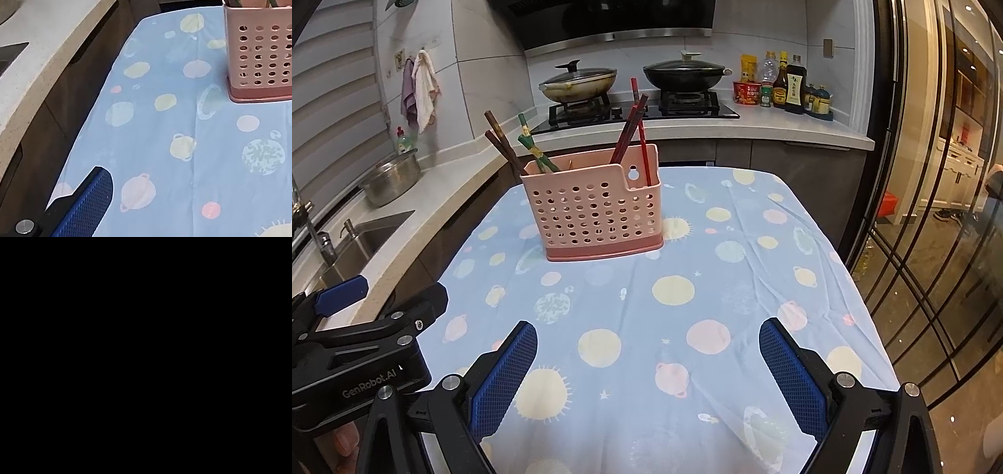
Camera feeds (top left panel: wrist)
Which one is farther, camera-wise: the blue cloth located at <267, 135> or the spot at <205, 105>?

the spot at <205, 105>

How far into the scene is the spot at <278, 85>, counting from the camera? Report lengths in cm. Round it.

34 centimeters

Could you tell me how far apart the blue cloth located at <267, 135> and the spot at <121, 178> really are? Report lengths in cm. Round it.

19 centimeters

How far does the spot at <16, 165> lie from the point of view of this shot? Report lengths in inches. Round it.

15 inches

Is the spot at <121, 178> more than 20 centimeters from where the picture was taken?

yes

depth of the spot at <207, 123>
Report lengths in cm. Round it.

36 centimeters

